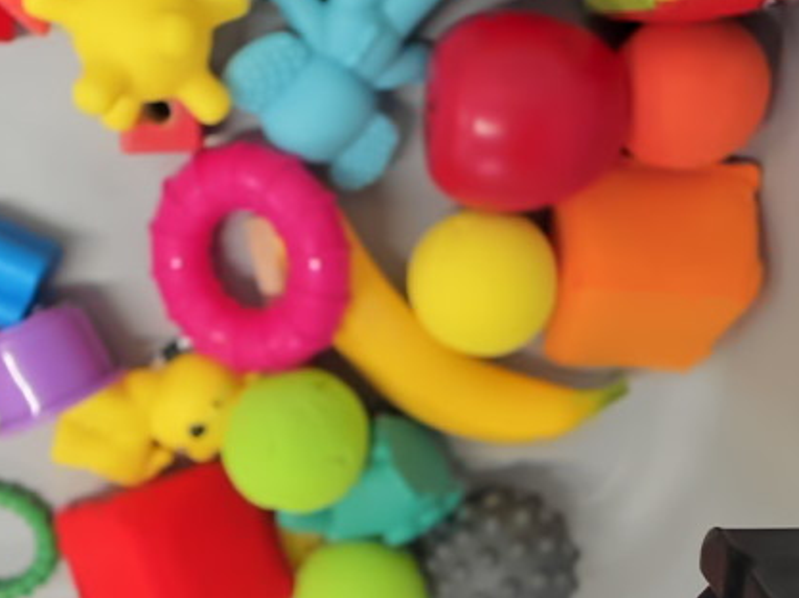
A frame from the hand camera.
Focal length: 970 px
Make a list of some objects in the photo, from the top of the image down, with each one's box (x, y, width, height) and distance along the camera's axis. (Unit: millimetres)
red toy apple: [427, 12, 203, 199]; 354 mm
pink ring toy: [151, 142, 200, 230]; 372 mm
orange cube: [544, 161, 221, 209]; 396 mm
yellow ball: [408, 211, 150, 145]; 387 mm
yellow toy banana: [335, 230, 292, 215]; 418 mm
green ball: [222, 368, 148, 146]; 382 mm
blue rubber toy: [278, 416, 186, 130]; 411 mm

